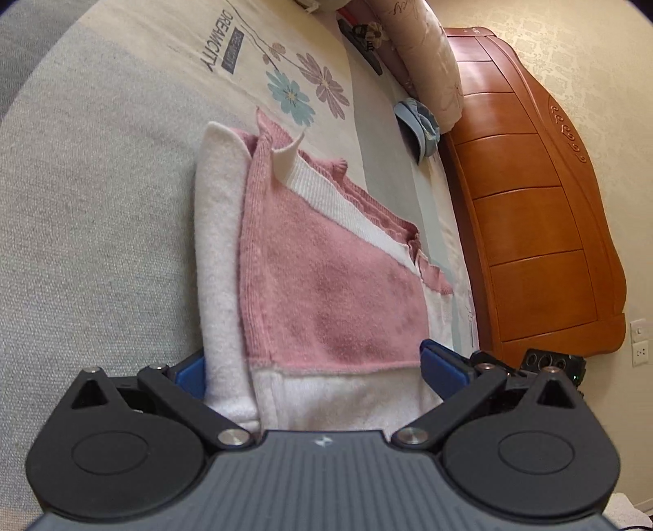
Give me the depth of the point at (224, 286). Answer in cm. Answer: About 13.4 centimetres.
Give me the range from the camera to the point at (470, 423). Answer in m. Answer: The depth is 0.057 metres.
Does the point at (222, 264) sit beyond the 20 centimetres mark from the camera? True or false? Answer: false
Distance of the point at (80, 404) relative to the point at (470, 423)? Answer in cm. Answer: The distance is about 10.4 centimetres.
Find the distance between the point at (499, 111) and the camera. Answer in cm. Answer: Maybe 101.4 centimetres.
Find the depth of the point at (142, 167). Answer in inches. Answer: The camera is 5.0 inches from the point at (142, 167).
